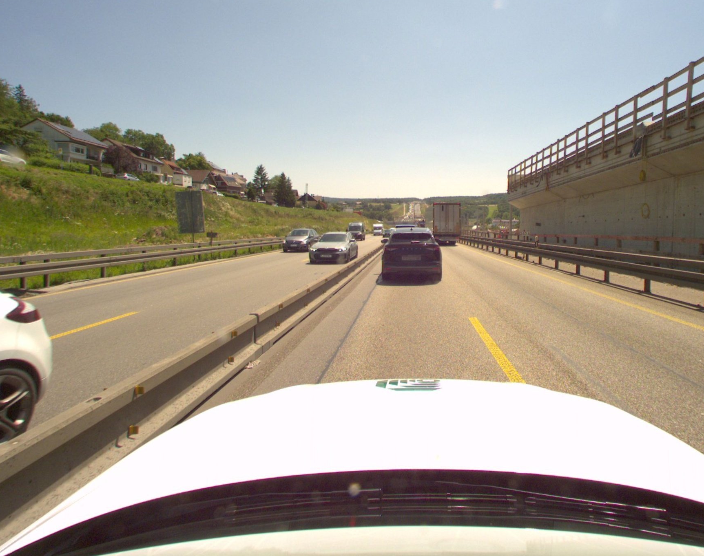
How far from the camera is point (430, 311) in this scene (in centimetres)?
737

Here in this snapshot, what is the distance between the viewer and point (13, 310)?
3.33 m

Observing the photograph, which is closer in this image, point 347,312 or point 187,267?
point 347,312

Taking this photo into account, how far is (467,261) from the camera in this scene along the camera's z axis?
60.8 feet

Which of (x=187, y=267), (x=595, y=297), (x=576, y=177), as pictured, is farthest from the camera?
(x=576, y=177)

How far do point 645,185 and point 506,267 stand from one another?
672cm

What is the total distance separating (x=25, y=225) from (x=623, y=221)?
36.8 metres

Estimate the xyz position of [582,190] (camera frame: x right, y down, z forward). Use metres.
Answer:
(12.43, -4.57, 19.50)

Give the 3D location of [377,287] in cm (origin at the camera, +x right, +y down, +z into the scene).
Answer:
(75, 24, 1073)

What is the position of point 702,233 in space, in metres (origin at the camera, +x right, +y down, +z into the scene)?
(11.53, -1.36, 11.53)

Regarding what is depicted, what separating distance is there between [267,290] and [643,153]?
1371cm

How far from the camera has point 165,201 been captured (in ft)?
171

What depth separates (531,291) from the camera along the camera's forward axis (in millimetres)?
9308

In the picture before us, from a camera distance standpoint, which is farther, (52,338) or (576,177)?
(576,177)

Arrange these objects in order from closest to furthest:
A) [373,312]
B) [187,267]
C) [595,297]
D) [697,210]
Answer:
[373,312] < [595,297] < [697,210] < [187,267]

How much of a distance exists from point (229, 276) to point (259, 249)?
44.9 ft

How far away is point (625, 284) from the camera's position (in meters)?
10.2

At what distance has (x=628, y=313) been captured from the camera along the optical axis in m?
6.64

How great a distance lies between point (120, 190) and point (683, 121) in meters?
53.8

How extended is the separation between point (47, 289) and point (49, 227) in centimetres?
3324

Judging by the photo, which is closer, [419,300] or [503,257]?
[419,300]

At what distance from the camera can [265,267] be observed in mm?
17152

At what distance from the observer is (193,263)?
19544mm
